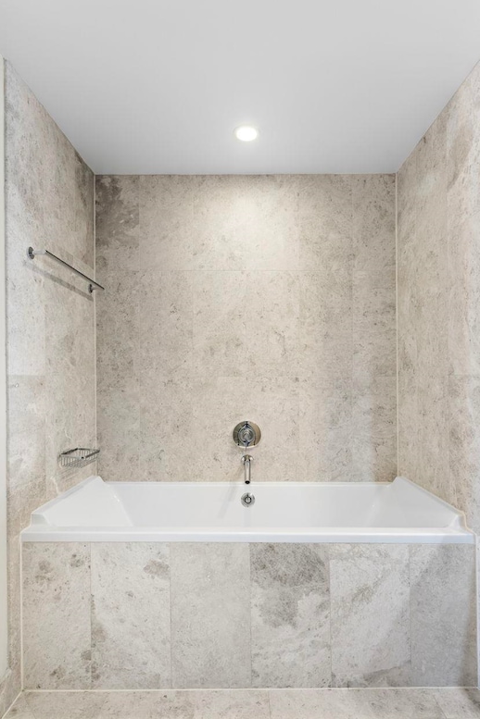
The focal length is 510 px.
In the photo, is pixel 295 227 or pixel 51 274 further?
pixel 295 227

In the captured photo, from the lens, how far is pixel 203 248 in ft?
9.86

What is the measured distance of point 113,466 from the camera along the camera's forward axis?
2.98 metres

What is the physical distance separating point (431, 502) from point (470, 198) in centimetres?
130

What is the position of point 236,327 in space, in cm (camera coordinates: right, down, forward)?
(-2, -19, 298)

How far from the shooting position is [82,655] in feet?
6.33

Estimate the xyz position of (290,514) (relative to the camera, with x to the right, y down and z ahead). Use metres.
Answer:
(0.30, 0.91, 2.92)

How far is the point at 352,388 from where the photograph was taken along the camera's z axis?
2957 mm

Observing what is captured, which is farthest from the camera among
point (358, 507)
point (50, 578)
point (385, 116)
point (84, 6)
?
point (358, 507)

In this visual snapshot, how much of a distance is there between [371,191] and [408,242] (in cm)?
46

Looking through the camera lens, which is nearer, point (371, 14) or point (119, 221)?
point (371, 14)

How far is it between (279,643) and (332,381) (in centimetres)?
148

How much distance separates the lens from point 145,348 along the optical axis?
299 centimetres

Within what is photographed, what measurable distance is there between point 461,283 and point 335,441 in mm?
1237

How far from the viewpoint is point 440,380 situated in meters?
2.26

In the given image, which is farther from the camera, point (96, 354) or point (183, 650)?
point (96, 354)

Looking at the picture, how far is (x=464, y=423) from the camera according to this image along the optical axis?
200cm

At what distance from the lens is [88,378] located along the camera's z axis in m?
2.86

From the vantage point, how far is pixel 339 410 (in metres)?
2.95

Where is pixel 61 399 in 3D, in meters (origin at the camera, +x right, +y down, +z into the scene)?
(-0.86, 0.19, 2.46)

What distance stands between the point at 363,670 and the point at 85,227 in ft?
8.33

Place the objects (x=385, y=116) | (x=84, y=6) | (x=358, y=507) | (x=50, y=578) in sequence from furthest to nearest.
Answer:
(x=358, y=507)
(x=385, y=116)
(x=50, y=578)
(x=84, y=6)

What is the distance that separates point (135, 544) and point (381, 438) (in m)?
1.61
